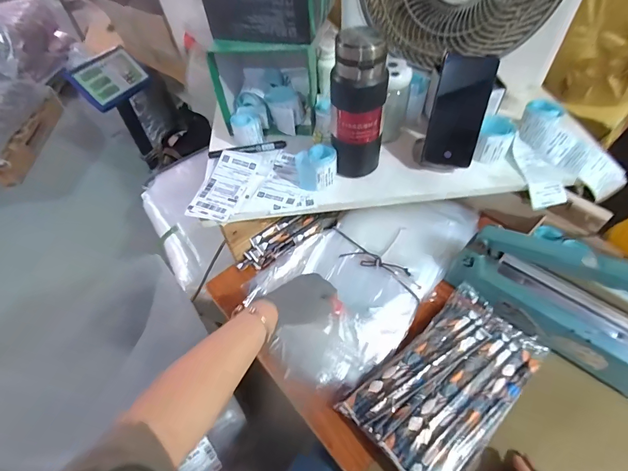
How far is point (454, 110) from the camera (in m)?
0.530
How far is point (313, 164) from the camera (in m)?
0.545
